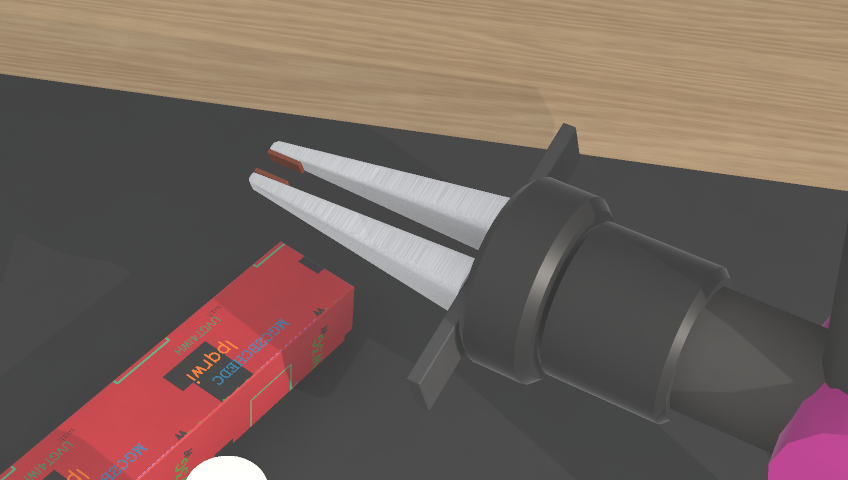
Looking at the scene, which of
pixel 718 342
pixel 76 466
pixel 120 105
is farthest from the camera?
pixel 120 105

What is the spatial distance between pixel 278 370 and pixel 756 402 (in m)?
0.29

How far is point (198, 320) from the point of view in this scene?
76.9 centimetres

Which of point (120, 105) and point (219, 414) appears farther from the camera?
point (120, 105)

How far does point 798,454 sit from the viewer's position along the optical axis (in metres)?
0.53

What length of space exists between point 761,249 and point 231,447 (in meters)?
0.32

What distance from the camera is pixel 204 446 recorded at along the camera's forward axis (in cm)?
74.1

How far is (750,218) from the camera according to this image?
899 millimetres

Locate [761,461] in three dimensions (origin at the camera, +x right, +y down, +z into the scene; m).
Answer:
(0.166, 0.109, 0.780)

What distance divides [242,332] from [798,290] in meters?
0.31

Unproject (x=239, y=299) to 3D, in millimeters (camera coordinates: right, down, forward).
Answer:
(-91, 29, 780)

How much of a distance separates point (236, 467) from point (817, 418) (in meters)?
0.20

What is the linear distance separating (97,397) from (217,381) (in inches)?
2.18

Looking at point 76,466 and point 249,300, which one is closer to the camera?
point 76,466

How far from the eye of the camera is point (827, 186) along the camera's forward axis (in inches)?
80.38

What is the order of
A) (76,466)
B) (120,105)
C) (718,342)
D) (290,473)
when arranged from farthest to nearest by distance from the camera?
(120,105)
(290,473)
(76,466)
(718,342)

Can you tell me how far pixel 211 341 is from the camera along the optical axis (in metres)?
0.76

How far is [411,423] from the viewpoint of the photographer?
0.78 meters

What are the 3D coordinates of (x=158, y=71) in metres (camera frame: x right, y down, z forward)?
(-0.352, -0.223, 2.106)

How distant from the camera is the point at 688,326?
552 mm

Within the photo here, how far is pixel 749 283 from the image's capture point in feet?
2.83
